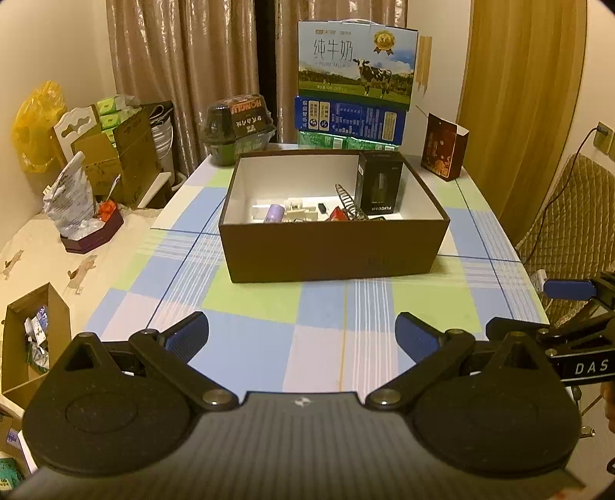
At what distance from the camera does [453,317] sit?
0.396 metres

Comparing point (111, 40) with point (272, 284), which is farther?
point (111, 40)

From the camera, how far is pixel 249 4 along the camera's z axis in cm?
117.6

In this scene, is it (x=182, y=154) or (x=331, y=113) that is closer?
(x=331, y=113)

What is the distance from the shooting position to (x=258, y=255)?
41.7 cm

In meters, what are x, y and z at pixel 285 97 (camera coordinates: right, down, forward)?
(-0.108, -0.841, 1.479)

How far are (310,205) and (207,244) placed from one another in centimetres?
23.5

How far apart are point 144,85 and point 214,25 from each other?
635 mm

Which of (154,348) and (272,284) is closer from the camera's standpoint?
(154,348)

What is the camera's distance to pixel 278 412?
55 mm

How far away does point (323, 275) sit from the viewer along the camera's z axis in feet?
1.480

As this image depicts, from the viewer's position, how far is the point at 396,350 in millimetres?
361

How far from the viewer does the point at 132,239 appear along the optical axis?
0.945 m

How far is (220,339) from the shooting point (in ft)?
1.221

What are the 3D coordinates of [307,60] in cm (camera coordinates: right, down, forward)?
(0.6, -43.8, 57.8)

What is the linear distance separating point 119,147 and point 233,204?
91.9 cm

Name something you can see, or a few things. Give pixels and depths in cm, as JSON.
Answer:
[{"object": "checked bench", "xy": [246, 330], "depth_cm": 38.6}]

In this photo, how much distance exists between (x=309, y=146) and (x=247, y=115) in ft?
0.601
